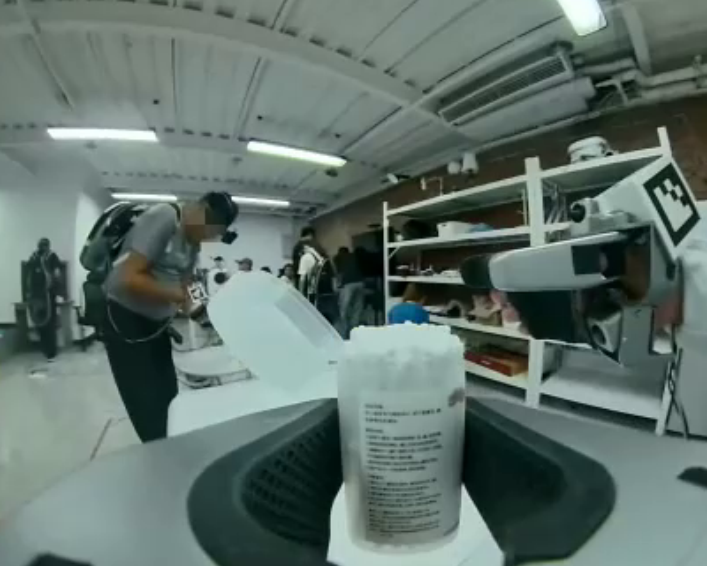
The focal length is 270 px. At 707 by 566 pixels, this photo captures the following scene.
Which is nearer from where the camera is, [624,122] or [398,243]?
[624,122]

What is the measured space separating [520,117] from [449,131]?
1.165m

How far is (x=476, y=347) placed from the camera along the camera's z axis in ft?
9.310

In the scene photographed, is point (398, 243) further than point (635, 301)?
Yes

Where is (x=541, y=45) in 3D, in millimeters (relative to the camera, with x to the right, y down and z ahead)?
(1482, -1989, 1395)

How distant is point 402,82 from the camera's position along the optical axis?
2.264 m

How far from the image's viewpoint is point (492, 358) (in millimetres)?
2432

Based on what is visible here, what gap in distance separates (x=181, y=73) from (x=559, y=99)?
3629 millimetres

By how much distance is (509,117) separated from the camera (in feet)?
7.159

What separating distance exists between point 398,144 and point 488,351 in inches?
124.61

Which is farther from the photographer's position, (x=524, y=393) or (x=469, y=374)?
(x=469, y=374)

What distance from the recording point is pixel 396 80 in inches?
87.86

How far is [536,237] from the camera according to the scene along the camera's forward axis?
185.3 centimetres

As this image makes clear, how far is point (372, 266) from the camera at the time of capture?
464.3 centimetres

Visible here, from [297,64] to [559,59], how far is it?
7.038ft

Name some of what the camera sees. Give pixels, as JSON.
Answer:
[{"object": "clear lid", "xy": [269, 326]}, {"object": "cotton swab container", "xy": [403, 430]}]

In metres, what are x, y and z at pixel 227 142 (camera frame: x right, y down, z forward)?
(-1.878, -1.978, 3.502)

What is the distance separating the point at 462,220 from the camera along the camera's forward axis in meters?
3.283
